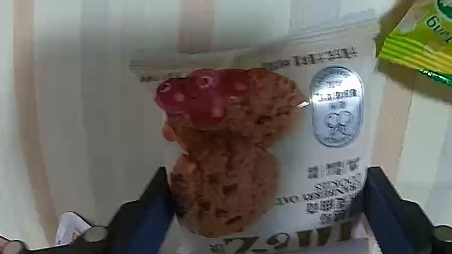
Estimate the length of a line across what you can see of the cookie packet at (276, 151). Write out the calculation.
Physical span ≈ 6.3 cm
Edges: (168, 172), (369, 135)
Span in pixels = √((369 − 168)² + (172 − 135)²) = 204 px
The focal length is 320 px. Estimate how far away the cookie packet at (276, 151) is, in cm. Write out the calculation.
Distance from the camera = focal length × physical span / span in pixels = 320 × 6.3 / 204 = 9.9 cm
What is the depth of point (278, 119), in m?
0.089
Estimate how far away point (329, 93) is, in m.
0.089
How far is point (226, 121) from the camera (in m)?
0.089
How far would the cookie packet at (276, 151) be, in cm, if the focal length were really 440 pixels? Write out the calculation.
Distance from the camera = focal length × physical span / span in pixels = 440 × 6.3 / 204 = 13.6 cm
